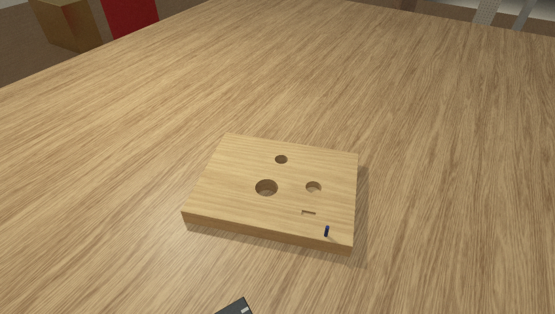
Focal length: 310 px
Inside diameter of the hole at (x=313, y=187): 2 centimetres
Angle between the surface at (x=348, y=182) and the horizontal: 0°
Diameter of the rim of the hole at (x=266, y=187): 3 centimetres
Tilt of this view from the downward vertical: 47°
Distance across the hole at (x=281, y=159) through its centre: 2 centimetres
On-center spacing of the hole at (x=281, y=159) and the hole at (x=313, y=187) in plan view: 7 centimetres
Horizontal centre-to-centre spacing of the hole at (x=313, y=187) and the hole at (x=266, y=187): 6 centimetres
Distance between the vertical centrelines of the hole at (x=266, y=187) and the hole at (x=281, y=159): 6 centimetres
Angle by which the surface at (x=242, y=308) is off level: 0°
